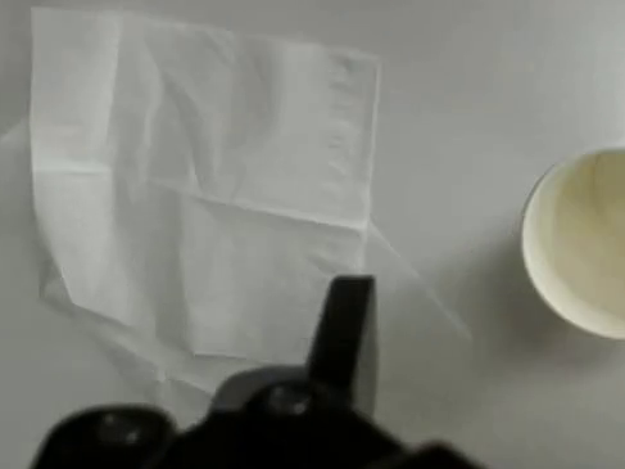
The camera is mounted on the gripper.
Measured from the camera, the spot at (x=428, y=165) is 521 mm away.
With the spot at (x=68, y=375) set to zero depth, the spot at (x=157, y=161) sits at -96 mm.
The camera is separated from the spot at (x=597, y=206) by 481 mm.
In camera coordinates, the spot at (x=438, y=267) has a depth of 537 mm.
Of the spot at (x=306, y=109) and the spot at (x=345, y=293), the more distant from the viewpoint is the spot at (x=306, y=109).
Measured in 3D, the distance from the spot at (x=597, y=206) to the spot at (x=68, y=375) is 393 mm.
